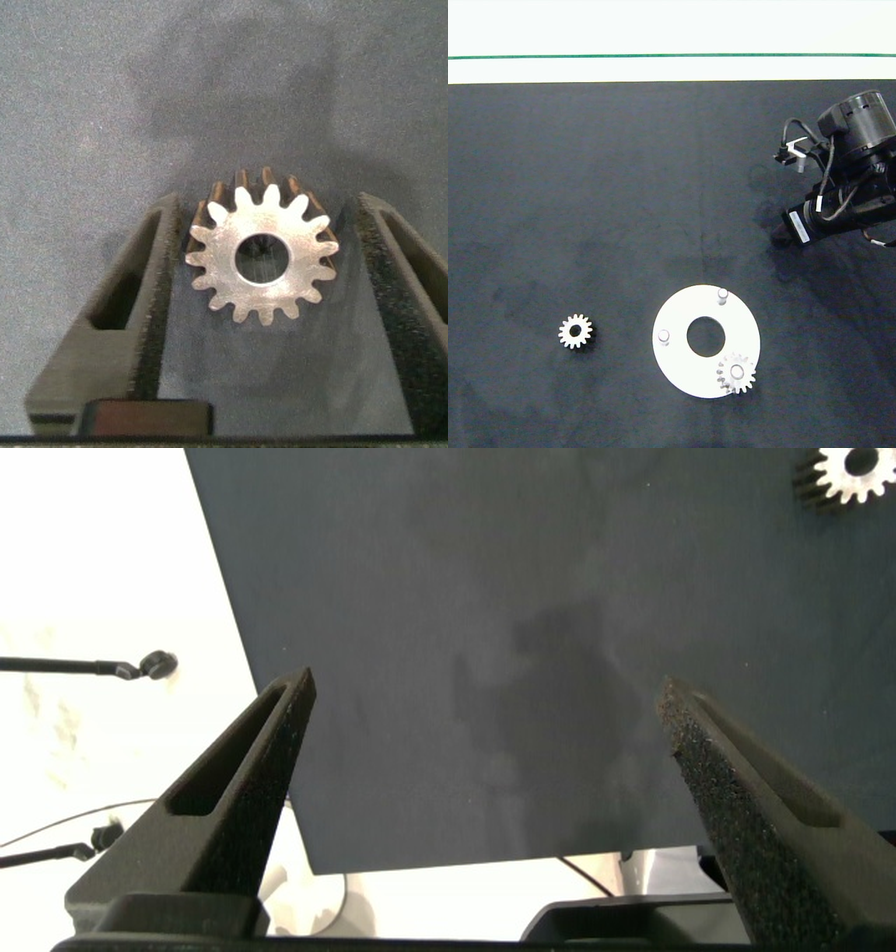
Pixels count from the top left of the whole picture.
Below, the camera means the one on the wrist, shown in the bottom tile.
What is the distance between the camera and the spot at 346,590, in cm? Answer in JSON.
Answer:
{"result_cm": 34.9}
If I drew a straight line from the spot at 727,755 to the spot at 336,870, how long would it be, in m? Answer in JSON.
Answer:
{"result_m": 0.378}
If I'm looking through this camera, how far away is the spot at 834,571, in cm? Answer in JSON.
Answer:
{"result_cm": 27.6}
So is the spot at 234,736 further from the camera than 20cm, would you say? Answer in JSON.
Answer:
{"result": false}
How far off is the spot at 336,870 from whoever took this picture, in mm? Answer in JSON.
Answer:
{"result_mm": 406}
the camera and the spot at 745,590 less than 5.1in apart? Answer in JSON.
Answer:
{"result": false}
